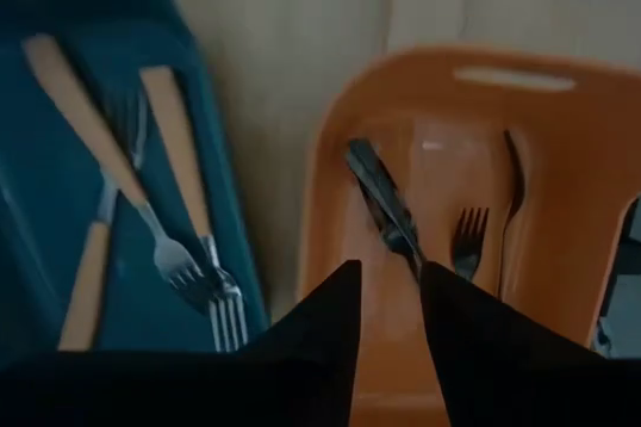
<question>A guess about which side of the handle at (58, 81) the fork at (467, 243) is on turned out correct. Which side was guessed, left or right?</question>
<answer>right</answer>
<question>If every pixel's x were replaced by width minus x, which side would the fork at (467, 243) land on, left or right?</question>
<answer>left</answer>
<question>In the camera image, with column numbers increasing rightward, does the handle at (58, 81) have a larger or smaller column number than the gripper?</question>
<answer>smaller</answer>
